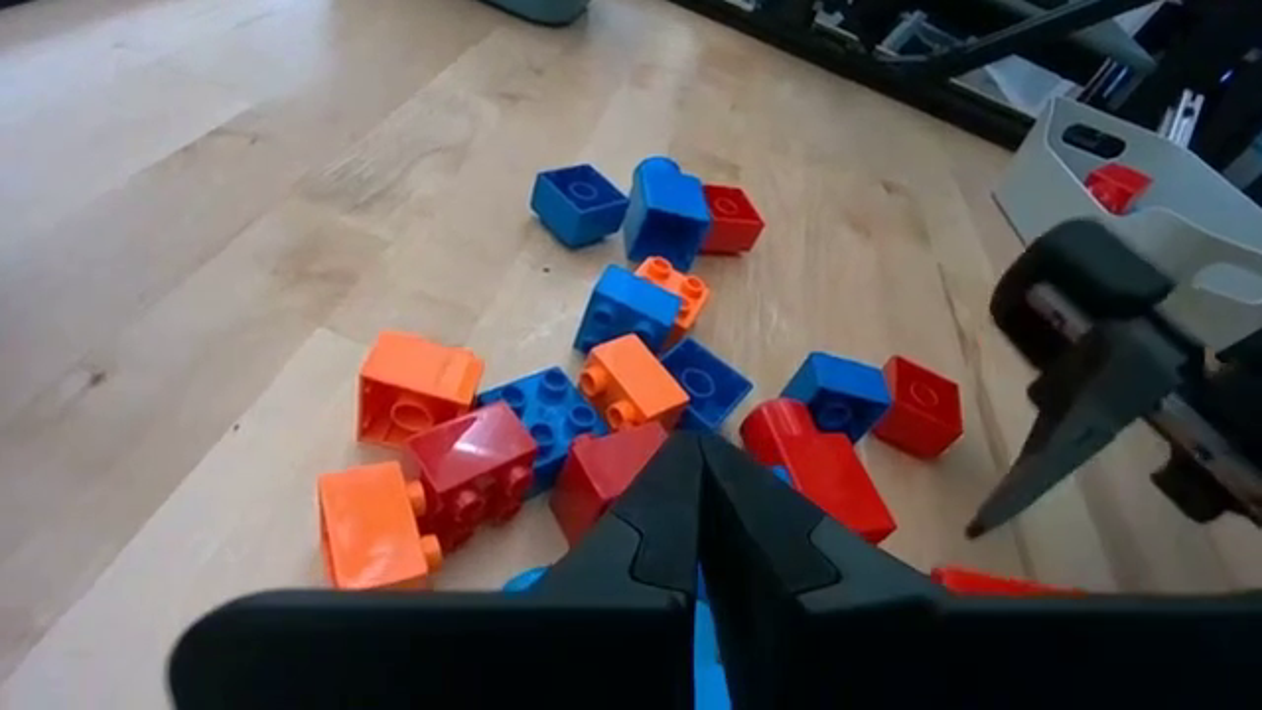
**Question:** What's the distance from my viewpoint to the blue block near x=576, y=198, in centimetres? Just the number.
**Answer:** 28.7

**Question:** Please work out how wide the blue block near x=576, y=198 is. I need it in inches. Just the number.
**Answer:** 1.5

